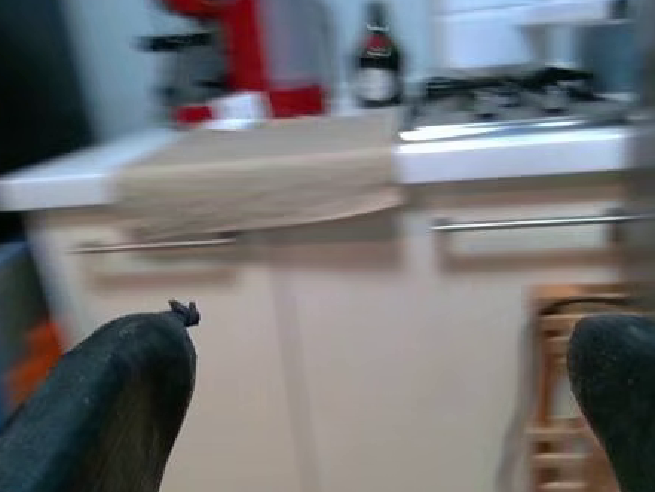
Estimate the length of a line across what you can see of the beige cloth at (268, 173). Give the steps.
True size ≈ 30.8 cm
Edges: (118, 191), (391, 160)
Size in the image = √((391 − 118)² + (191 − 160)²) = 275 px
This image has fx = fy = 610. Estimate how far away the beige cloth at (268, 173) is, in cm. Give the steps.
Depth = focal length × true size ÷ size in the image = 610 × 30.8 ÷ 275 = 68.3 cm
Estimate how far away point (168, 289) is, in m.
0.75
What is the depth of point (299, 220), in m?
0.65
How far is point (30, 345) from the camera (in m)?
0.79
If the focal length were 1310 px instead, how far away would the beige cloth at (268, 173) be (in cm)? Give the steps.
Depth = focal length × true size ÷ size in the image = 1310 × 30.8 ÷ 275 = 146.7 cm
